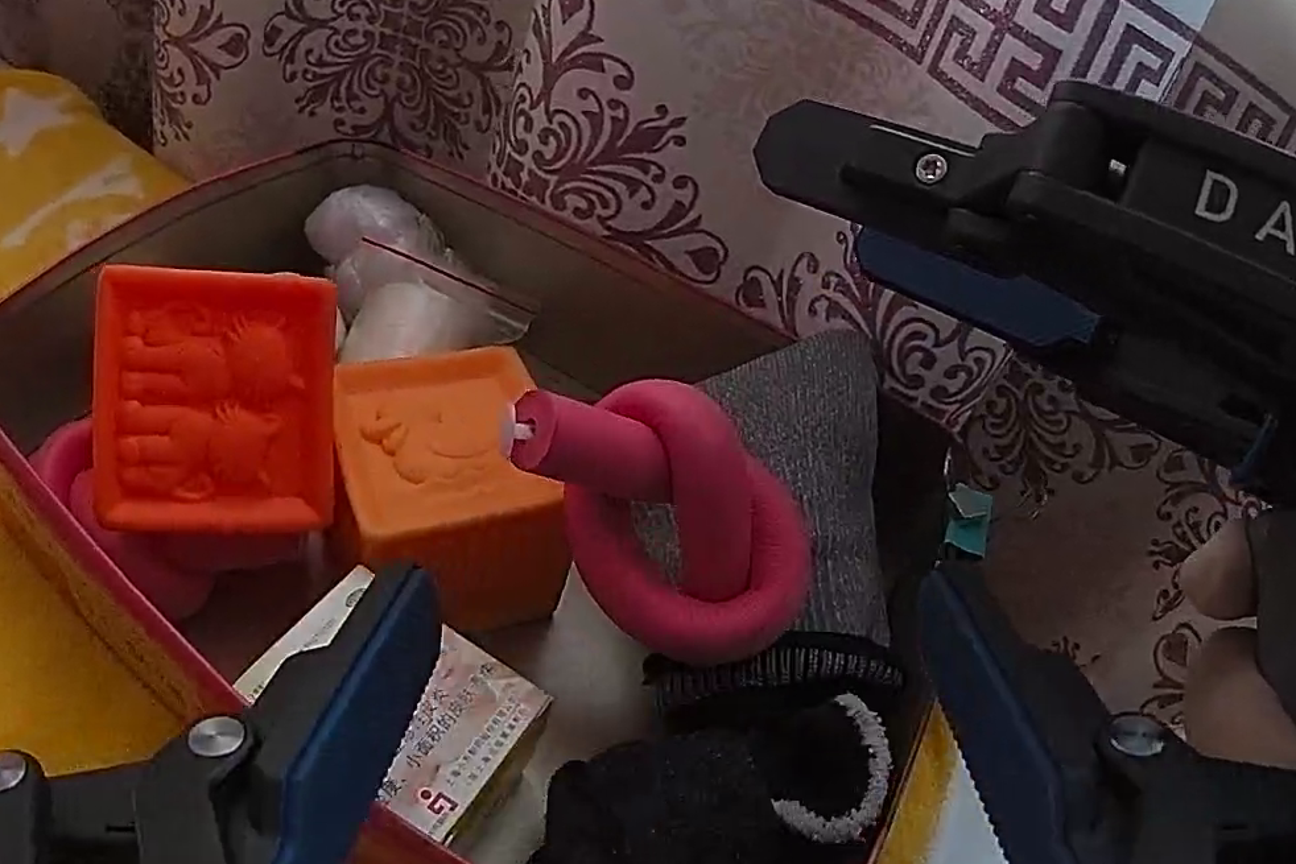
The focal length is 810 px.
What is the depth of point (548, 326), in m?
0.29
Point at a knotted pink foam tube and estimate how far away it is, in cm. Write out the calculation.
Pixel: (653, 438)
Endpoints: (605, 399), (755, 653)
Size in the image = sqrt((755 - 605)^2 + (653 - 399)^2) = 295 px
Physical size ≈ 6.3 cm
Distance = focal length * physical size / size in the image = 810 * 6.3 / 295 = 17.3 cm
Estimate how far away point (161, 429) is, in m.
0.14
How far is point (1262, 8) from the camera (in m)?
0.20
